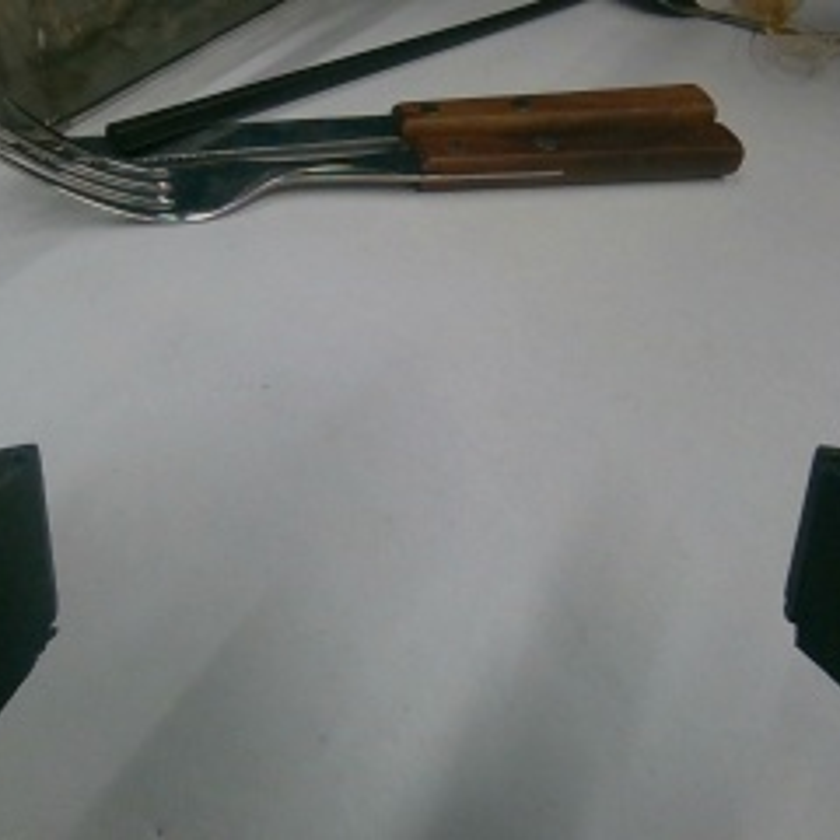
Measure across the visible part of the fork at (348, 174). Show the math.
Real size ≈ 19.2 cm
Edge pixels: (44, 179), (737, 168)
Size in the image = √((737 - 44)² + (179 - 168)²) = 693 px
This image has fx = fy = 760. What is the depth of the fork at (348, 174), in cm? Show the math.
Depth = focal length × real size / size in the image = 760 × 19.2 / 693 = 21.1 cm
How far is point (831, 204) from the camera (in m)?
0.226
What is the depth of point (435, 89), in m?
0.245
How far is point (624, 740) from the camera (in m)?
0.126
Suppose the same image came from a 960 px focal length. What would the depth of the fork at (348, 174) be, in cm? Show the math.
Depth = focal length × real size / size in the image = 960 × 19.2 / 693 = 26.6 cm
